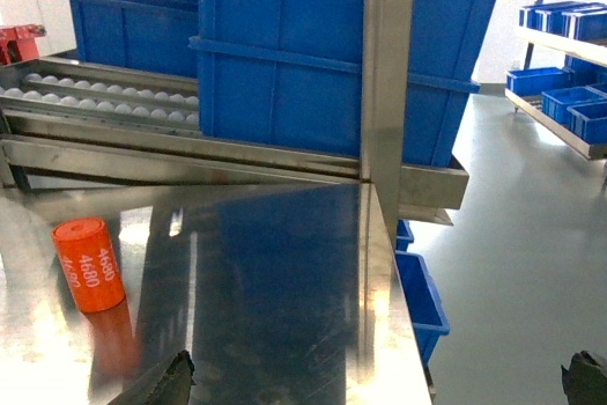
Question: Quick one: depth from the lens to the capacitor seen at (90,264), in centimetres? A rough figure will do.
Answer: Depth: 44 cm.

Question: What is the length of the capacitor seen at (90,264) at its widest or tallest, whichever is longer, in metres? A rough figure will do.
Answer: About 0.09 m.

